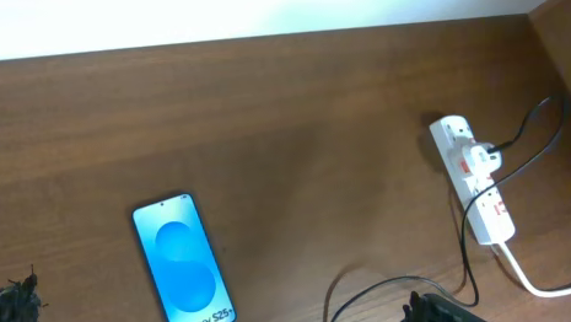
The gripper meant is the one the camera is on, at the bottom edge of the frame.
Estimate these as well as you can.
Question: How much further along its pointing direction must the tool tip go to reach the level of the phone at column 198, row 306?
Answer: About 260 mm, forward only.

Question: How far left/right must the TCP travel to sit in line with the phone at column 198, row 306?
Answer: Should be 36 mm left.

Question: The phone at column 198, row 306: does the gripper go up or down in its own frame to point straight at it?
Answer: The gripper should go down.

